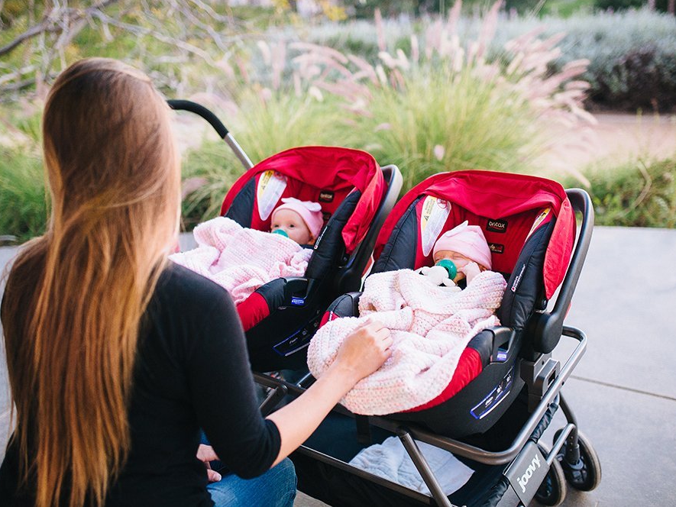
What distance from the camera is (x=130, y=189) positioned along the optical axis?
113 cm

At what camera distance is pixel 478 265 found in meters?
2.25

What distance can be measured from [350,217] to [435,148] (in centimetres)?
196

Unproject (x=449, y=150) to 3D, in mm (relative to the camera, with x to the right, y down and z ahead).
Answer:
(803, -745, 4488)

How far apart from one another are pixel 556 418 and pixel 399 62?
2.50 meters

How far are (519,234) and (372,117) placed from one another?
9.11ft

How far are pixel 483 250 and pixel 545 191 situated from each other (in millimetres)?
301

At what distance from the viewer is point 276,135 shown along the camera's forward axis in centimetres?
487

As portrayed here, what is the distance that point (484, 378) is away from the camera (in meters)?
1.65

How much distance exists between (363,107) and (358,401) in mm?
3544

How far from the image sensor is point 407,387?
1.53m

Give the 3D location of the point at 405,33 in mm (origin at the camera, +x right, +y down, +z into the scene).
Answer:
(941, -3046, 8625)

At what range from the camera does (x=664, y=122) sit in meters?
7.13

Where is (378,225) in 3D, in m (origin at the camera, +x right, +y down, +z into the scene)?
(0.16, -0.11, 2.42)

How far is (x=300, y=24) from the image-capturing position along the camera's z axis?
24.9 feet

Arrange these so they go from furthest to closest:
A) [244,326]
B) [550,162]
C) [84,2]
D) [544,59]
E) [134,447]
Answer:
1. [84,2]
2. [550,162]
3. [544,59]
4. [244,326]
5. [134,447]

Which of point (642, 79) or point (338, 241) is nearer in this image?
point (338, 241)

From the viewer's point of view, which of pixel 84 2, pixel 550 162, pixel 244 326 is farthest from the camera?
pixel 84 2

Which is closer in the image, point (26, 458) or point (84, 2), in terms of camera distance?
point (26, 458)

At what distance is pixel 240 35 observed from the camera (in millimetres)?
6366

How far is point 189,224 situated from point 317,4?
3.64 metres

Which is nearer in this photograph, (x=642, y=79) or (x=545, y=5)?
(x=642, y=79)

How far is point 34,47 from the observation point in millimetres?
6261
